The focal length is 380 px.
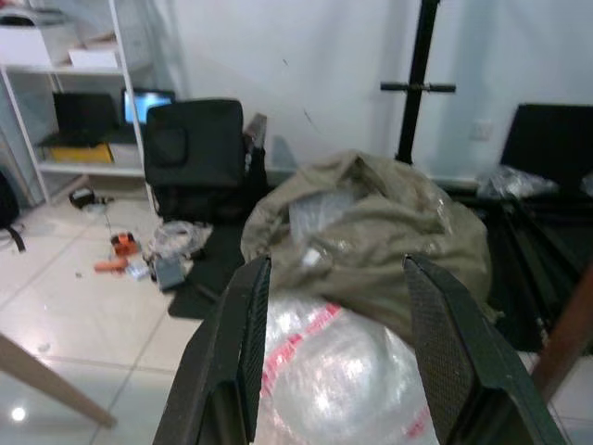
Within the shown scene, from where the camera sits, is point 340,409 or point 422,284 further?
point 340,409

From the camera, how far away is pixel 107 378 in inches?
39.22

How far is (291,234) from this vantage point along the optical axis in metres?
0.985

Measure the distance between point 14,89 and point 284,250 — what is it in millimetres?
1261

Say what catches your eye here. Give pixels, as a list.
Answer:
- black bag [190,149]
- white shelf [80,170]

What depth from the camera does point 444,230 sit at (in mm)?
887

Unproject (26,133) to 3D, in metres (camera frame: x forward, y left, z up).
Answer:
(1.440, 1.040, 0.323)

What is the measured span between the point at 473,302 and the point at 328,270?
2.473 feet

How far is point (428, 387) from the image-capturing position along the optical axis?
0.090 m

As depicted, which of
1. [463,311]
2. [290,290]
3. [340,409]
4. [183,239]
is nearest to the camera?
[463,311]

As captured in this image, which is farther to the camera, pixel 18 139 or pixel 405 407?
pixel 18 139

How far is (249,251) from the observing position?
1049mm

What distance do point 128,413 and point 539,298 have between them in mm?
1123

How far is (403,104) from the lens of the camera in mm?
1475

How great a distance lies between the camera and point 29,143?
145.3 centimetres

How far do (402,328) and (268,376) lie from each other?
0.327 m

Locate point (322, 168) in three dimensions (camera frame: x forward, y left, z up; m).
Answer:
(1.018, -0.071, 0.134)

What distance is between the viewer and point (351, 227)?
34.02 inches
